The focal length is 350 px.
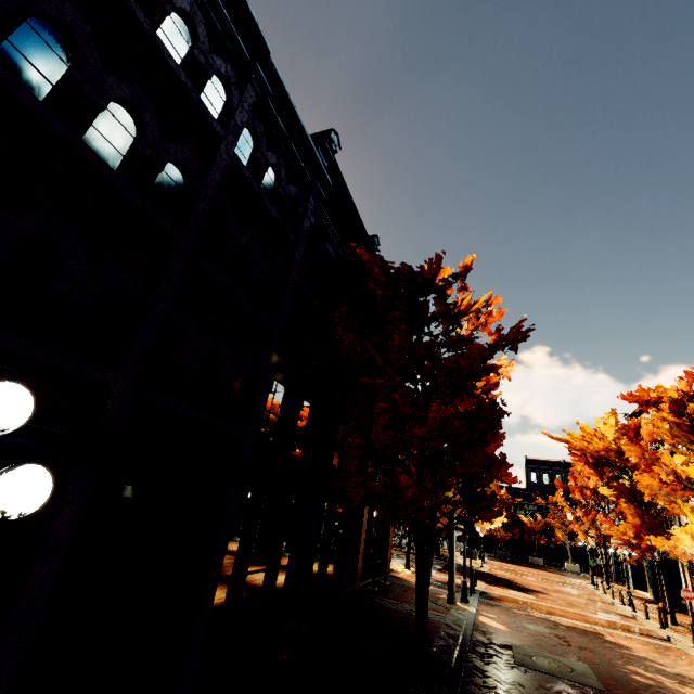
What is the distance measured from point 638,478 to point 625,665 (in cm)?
670

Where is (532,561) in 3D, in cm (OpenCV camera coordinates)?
(2189, 2521, 4084)

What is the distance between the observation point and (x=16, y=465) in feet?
5.46

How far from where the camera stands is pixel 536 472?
5203cm

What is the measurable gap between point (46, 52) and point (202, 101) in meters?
2.39

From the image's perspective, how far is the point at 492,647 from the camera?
1052cm

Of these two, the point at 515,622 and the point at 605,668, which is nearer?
the point at 605,668

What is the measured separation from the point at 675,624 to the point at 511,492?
3508cm

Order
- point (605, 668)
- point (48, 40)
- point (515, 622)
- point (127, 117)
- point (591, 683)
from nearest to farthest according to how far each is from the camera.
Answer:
point (48, 40) → point (127, 117) → point (591, 683) → point (605, 668) → point (515, 622)

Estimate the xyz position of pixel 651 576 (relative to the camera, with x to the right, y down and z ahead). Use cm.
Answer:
(2382, 1796, 2717)

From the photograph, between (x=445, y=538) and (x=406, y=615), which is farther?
(x=445, y=538)

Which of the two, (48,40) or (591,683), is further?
(591,683)

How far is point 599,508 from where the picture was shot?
4178 centimetres

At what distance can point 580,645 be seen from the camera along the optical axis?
1221cm

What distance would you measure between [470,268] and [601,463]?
19.1 meters

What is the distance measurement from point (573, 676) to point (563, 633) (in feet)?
16.8

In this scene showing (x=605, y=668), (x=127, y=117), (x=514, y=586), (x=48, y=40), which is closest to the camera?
(x=48, y=40)

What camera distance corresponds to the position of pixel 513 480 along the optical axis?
1490 centimetres

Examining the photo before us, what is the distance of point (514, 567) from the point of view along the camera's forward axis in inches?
1359

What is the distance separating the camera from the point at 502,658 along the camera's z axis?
977 centimetres

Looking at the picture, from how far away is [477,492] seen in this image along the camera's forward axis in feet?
28.5

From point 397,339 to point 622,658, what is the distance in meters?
13.4

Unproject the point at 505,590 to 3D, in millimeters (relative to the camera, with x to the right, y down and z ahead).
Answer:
(9528, 14601, 20812)
